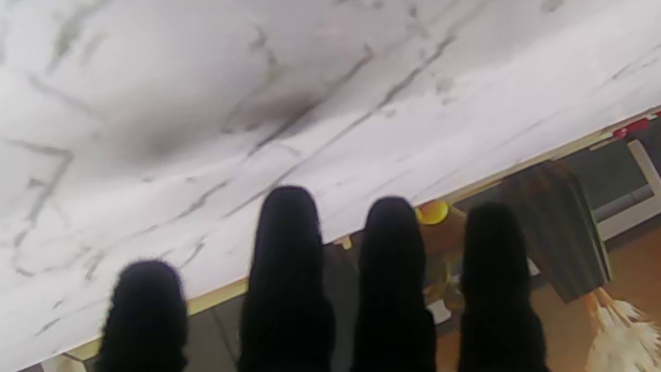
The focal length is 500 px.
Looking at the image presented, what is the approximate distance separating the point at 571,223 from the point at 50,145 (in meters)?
0.649

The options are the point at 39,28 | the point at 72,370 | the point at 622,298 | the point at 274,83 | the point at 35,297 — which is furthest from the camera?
the point at 622,298

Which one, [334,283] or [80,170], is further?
[334,283]

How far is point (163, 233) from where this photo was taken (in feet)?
0.646

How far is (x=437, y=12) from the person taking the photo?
12.0 centimetres

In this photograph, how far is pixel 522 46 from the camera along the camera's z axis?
15.8 centimetres

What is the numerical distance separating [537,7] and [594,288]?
60.1cm

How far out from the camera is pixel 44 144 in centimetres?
11.3

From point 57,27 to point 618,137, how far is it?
0.738 meters

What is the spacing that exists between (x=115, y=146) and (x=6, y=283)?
93 mm

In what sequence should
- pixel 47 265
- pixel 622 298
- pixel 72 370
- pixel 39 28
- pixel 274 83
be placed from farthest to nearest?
pixel 622 298 > pixel 72 370 > pixel 47 265 > pixel 274 83 > pixel 39 28

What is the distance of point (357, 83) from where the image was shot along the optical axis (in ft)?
0.455

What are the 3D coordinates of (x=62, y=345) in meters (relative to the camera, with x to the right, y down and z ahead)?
(-0.157, 0.095, 0.316)

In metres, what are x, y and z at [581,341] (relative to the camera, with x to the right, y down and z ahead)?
(0.334, 0.207, 0.605)

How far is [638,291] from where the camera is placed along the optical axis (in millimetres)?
624

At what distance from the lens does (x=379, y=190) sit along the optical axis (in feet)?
0.864

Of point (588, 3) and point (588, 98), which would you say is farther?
point (588, 98)

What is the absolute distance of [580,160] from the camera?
25.92 inches

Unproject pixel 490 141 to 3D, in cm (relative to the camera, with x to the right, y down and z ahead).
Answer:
(8.8, -2.4, 26.1)

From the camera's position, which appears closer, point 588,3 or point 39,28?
point 39,28

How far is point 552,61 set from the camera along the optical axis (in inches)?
7.18

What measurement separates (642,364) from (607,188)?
248 millimetres

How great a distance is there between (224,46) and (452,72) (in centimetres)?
7.9
